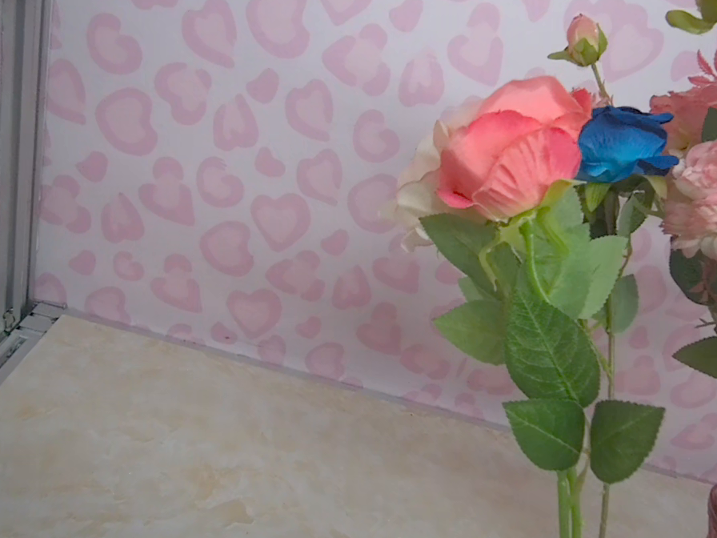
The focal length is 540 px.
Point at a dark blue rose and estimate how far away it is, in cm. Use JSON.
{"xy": [618, 138], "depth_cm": 27.5}
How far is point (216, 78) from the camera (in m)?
0.603
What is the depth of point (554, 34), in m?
0.602
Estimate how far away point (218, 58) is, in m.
0.595
